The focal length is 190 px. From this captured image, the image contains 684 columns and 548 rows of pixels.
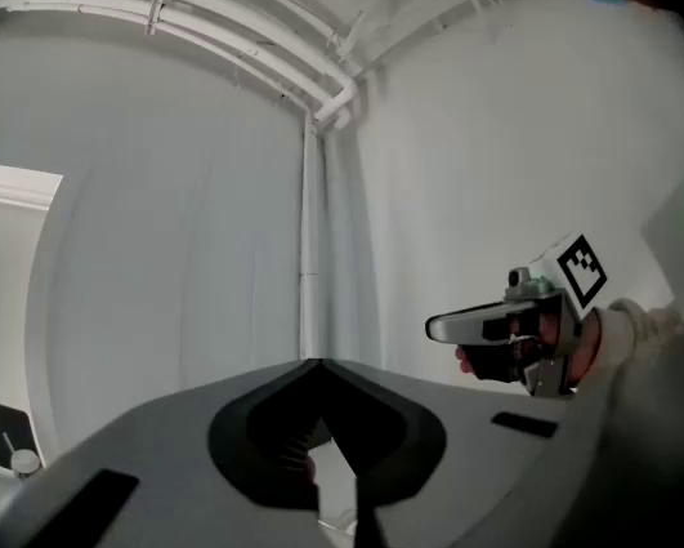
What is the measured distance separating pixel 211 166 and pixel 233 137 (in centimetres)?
23.3

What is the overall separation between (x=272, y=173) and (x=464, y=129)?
114.5 cm

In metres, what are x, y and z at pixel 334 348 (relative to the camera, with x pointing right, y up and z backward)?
(-0.035, -0.381, -0.956)

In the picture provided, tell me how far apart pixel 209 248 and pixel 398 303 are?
96.4cm

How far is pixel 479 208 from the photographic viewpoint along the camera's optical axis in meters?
0.868

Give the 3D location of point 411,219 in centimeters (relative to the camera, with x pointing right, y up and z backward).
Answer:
(40.1, 30.6, -107.3)

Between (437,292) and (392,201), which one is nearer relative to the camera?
(437,292)

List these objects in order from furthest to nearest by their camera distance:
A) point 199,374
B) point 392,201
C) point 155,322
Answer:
point 392,201
point 199,374
point 155,322

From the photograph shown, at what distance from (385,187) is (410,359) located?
40.50 inches

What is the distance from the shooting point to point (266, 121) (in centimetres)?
90.7

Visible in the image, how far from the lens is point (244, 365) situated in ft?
2.210

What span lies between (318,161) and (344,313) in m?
0.976

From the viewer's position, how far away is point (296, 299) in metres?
0.912

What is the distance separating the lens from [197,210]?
24.12 inches

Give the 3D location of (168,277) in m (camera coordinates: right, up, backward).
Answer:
(-0.591, -0.016, -0.515)

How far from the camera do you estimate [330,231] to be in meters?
1.097

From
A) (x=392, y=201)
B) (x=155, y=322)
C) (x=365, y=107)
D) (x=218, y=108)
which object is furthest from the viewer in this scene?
(x=365, y=107)

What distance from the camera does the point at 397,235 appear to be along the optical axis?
43.91 inches

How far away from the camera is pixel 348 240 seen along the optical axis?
113.2cm

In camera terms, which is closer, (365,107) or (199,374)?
(199,374)

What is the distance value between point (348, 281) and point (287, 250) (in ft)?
1.222

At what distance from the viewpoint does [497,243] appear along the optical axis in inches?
31.93

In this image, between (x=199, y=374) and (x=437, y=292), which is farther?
(x=437, y=292)
